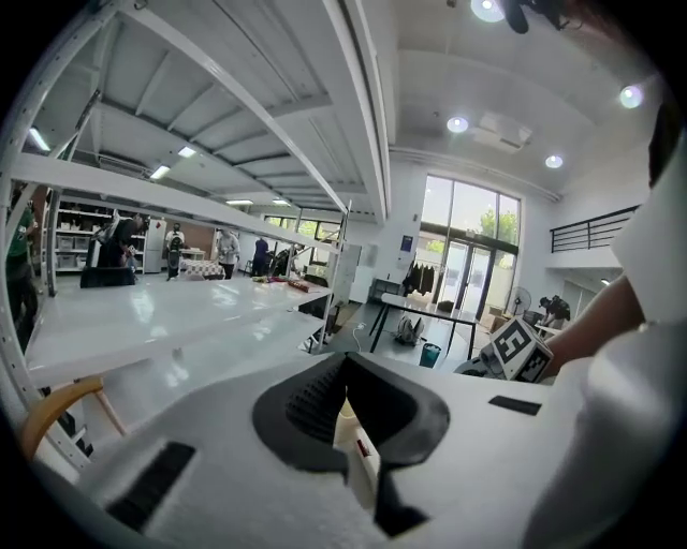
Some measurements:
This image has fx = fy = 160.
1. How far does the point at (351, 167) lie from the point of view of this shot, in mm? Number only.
2485
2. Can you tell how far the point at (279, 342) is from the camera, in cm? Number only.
114
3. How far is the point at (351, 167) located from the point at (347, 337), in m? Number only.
2.76
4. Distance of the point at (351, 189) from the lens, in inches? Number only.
120
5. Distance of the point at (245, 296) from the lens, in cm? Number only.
88
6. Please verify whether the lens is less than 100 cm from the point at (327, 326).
No
